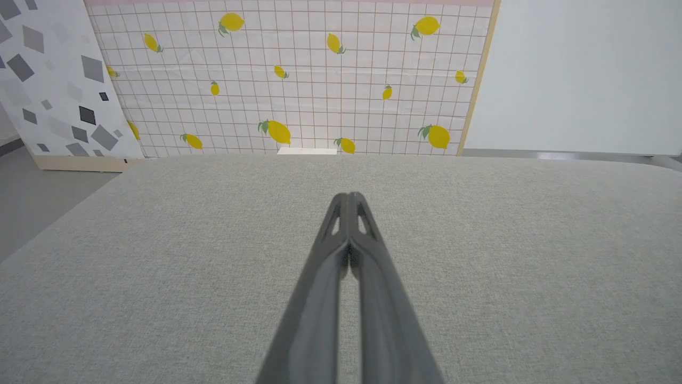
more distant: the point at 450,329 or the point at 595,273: The point at 595,273
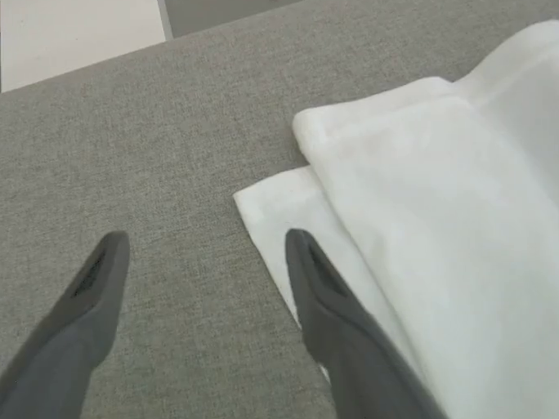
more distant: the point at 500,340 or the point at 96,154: The point at 96,154
